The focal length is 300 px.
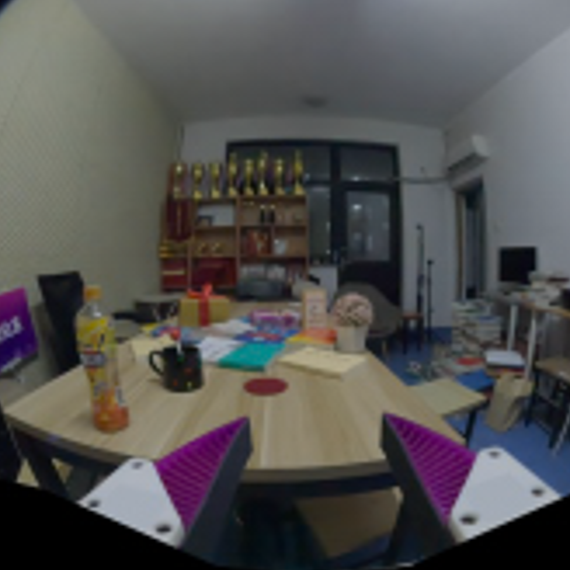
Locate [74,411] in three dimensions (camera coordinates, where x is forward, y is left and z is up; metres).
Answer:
(0.412, 0.390, -0.219)

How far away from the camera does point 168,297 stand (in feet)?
10.01

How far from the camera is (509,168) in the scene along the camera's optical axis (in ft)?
7.29

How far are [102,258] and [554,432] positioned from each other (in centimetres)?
361.2

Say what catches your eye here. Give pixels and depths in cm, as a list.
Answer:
- green book (251, 356): 76.2 cm
- orange-tinted bottle (99, 366): 36.4 cm
- small magenta coaster (265, 387): 59.6 cm
- round wooden table (272, 418): 46.0 cm
- dark mug (178, 363): 56.0 cm

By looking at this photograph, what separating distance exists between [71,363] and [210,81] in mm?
2962

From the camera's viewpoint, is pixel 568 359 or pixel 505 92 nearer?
pixel 568 359

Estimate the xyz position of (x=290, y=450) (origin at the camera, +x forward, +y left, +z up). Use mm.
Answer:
(366, -3, -220)

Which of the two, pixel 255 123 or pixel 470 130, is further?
pixel 255 123

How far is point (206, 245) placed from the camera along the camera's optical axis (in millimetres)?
3596

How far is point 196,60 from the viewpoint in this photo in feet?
7.36

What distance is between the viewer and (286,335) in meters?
0.98

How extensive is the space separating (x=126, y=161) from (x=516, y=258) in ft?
12.58

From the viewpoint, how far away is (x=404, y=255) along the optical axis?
3.82 meters

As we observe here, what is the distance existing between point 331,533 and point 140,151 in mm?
3394

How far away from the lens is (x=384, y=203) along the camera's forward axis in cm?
377.6

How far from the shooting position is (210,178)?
3.57m

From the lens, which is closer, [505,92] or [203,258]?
[505,92]
